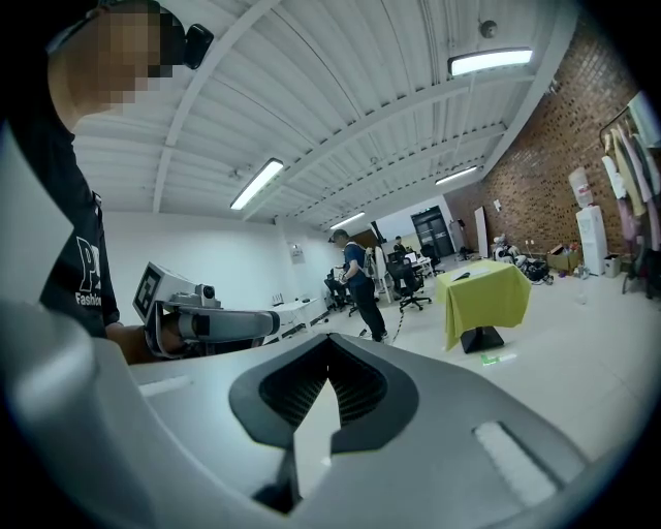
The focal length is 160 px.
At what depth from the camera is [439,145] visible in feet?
7.644

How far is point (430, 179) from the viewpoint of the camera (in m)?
3.813

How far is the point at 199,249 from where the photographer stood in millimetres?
2277

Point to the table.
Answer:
[486, 294]

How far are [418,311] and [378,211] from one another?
11.561 feet

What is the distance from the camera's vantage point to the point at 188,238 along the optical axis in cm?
215.1

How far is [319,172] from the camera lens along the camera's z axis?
2658 mm

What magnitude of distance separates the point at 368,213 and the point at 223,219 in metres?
4.231

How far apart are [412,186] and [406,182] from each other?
0.449 meters

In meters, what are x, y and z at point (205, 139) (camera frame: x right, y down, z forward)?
(-1.457, -1.390, 1.258)

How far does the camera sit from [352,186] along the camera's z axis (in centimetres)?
337.0

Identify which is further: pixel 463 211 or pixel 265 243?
pixel 463 211

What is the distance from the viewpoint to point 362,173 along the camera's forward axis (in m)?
2.998

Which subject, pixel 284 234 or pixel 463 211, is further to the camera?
pixel 463 211

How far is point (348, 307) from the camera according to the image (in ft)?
14.154

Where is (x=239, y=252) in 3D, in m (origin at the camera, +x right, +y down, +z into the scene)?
(-1.838, -0.136, 2.898)

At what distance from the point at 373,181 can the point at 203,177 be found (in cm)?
315.0

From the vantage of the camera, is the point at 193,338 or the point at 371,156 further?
the point at 371,156
